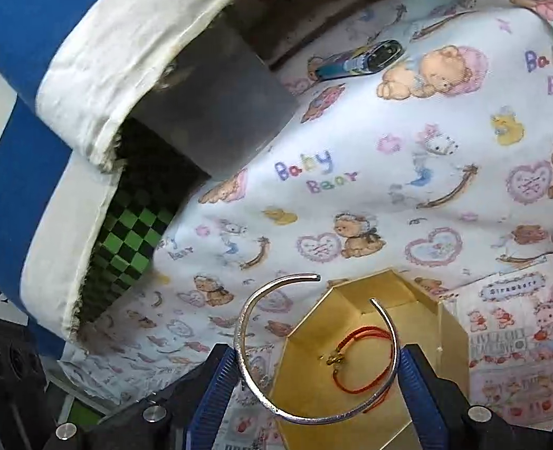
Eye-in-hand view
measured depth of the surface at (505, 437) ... 0.049 m
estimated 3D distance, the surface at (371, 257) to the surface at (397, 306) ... 0.048 m
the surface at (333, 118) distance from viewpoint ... 0.145 m
